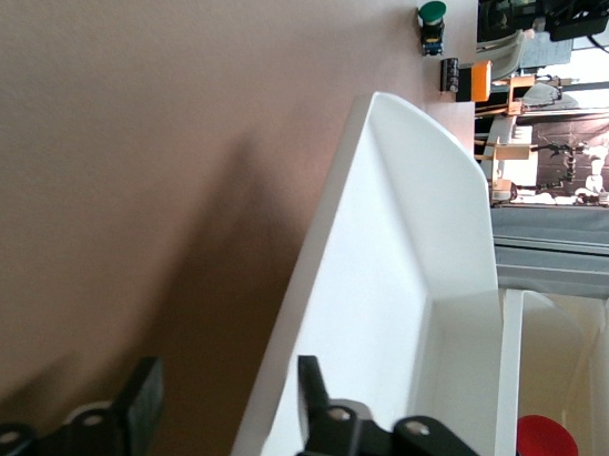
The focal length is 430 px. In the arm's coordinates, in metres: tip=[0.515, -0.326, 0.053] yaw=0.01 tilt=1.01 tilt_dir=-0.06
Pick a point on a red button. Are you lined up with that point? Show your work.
Red button: pixel (546, 444)
Where the gripper would land if lowered vertically: (230, 378)
Gap right in the image ≈ 0.200 m
Gap up in the image ≈ -0.114 m
Image right, in the arm's axes = (cos(yaw), sin(yaw)) = (cos(0.01), sin(0.01)) = (1.000, 0.010)
Image up, in the arm's axes = (-sin(yaw), cos(yaw)) = (-0.010, 1.000)
Move = gap right × image right + gap up × image up = 0.200 × (1.000, 0.010) + (-0.114) × (-0.010, 1.000) = (0.201, -0.112) m
Target = tip + move = (0.515, -0.326) + (0.201, -0.112) = (0.716, -0.438) m
Length of the move = √(0.201² + (-0.112)²) = 0.230 m
Lined up (within 0.02 m)? 0.230 ≥ 0.02, so no
